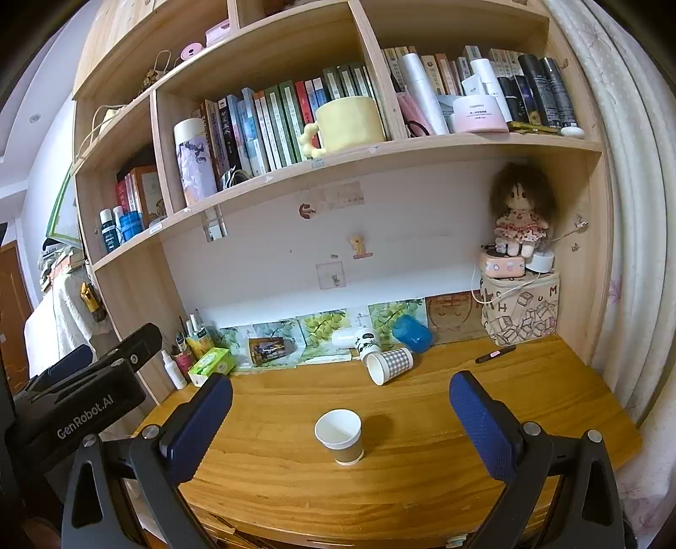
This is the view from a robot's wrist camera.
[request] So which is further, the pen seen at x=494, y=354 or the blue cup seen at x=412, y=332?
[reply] the blue cup
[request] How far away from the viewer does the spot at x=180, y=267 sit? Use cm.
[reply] about 74.1 cm
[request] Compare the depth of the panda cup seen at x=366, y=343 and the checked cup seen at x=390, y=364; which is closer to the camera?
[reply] the checked cup
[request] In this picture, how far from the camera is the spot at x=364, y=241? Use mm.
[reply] about 640 mm
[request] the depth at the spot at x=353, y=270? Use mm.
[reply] about 672 mm
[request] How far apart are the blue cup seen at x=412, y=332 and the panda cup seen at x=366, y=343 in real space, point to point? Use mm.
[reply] about 117 mm
